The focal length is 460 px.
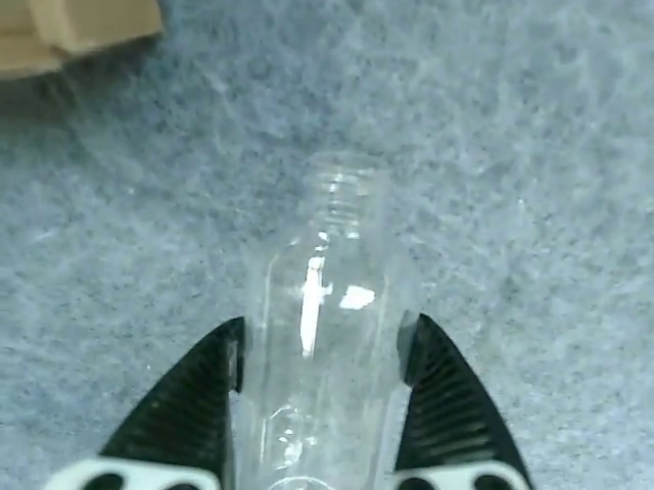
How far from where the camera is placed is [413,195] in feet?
0.42

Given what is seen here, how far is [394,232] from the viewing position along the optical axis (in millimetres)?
128

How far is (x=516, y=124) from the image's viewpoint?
0.12m

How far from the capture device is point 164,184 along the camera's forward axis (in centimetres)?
13.1

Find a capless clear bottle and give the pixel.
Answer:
[329,256]

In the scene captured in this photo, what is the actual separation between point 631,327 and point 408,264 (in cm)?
7.5

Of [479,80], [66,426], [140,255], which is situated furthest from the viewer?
[66,426]

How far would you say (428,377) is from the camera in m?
0.10

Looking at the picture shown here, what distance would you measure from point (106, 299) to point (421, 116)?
4.57 inches

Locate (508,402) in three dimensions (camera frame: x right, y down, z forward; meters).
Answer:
(0.061, 0.056, 0.165)

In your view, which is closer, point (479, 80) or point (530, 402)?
point (479, 80)

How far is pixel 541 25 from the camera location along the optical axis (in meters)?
0.10

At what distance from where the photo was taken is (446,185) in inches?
4.92

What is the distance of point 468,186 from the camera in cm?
12.5

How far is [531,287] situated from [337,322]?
60 mm

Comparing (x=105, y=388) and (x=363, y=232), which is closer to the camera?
(x=363, y=232)

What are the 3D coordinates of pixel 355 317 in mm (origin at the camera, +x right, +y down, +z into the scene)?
(5, 21, 133)
